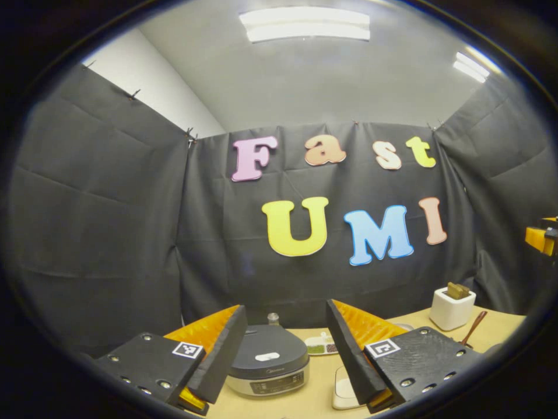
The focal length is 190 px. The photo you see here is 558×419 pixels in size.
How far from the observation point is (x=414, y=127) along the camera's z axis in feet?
3.465

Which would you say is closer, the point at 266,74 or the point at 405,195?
the point at 405,195

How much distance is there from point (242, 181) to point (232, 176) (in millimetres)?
84

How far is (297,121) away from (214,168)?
227.2 cm

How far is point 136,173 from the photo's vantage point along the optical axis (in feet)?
2.556

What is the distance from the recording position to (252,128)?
10.070ft

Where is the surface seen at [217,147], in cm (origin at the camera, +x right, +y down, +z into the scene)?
(-44.3, -50.1, 122.3)

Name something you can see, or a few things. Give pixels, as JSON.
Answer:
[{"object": "rice cooker", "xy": [267, 369]}]

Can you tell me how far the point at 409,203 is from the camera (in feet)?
2.885

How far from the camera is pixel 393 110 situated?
2.082 metres

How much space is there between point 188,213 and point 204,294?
1.842 feet

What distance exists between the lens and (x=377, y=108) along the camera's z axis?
2155mm

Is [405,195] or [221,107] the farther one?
[221,107]

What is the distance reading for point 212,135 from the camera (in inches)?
104.70

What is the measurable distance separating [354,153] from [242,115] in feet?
8.009

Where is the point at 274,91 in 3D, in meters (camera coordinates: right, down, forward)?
(-0.087, -1.919, 2.167)

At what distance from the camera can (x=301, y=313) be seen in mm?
805

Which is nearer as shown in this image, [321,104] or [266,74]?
[266,74]
